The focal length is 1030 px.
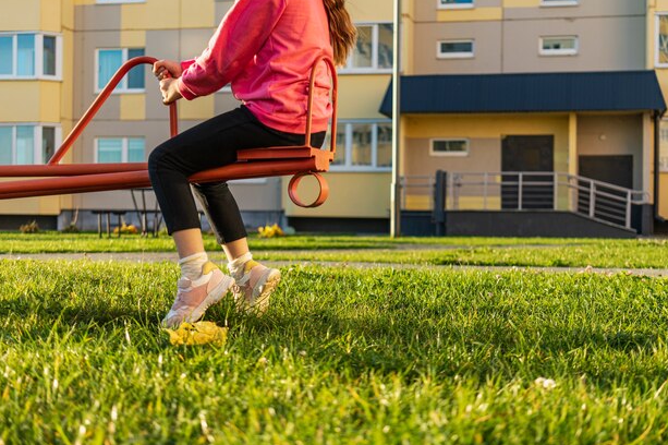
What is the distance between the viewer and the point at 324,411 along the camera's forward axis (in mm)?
2480

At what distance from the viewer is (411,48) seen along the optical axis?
28818 millimetres

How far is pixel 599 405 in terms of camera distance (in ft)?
8.58

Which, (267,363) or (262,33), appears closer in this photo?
(267,363)

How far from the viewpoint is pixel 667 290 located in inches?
243

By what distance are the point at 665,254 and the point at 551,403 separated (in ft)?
32.9

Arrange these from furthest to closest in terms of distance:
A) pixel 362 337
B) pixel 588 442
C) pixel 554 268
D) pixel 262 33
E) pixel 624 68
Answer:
pixel 624 68
pixel 554 268
pixel 262 33
pixel 362 337
pixel 588 442

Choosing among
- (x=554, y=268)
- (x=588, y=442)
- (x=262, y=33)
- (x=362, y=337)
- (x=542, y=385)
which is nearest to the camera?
(x=588, y=442)

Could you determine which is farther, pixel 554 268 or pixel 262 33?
pixel 554 268

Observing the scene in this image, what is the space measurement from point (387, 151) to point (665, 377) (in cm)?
2485

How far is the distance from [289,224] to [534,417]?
26081 millimetres

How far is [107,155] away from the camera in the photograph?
1184 inches

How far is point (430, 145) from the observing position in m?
28.8

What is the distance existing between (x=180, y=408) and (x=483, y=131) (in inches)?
1045

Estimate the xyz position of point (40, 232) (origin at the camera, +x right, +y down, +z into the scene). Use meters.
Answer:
(-6.22, 0.22, 21.94)

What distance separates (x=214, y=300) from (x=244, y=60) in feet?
3.46

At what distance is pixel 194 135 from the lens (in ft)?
14.3

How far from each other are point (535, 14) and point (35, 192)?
84.3 ft

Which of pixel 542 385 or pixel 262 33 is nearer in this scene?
pixel 542 385

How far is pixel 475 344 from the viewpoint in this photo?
3.74 m

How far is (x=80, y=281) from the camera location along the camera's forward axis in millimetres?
5958

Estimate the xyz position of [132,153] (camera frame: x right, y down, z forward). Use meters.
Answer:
(-5.82, -2.00, 29.84)

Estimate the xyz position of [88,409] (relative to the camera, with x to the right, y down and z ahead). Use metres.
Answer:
(-0.62, 0.47, 2.61)
